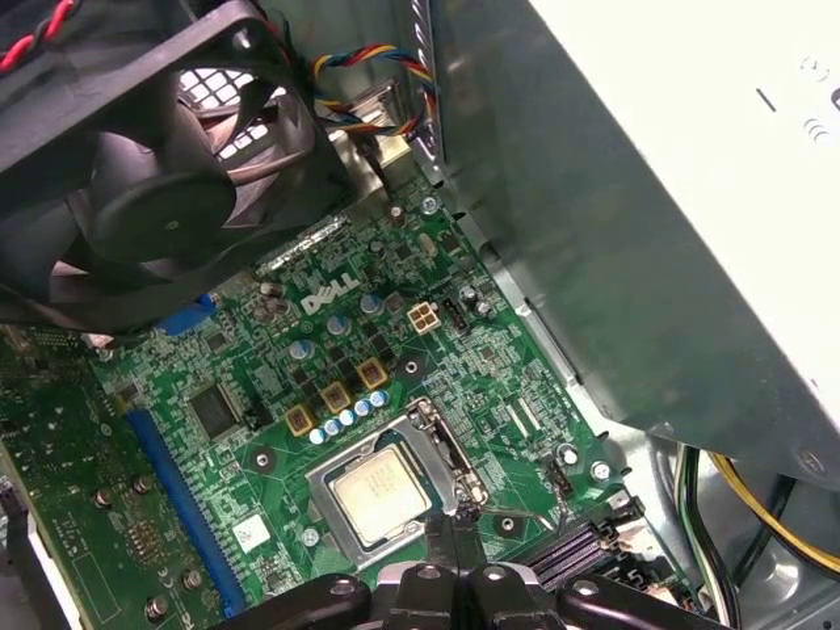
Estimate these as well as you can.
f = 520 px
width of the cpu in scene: 3.3 cm
